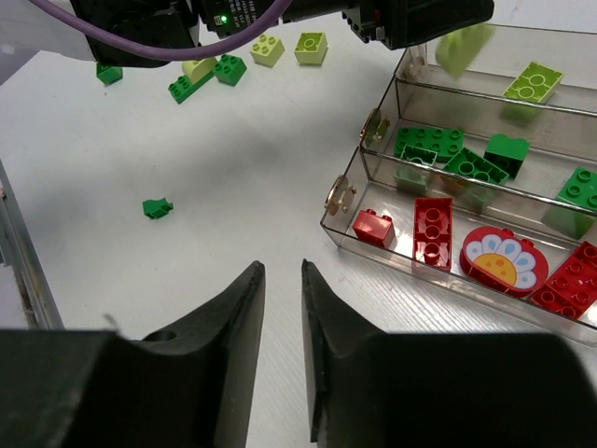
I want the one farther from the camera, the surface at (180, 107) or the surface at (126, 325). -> The surface at (180, 107).
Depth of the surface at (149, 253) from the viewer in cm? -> 43.7 centimeters.
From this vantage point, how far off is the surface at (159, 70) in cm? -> 55.7 centimeters.
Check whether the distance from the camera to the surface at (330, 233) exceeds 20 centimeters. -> Yep.
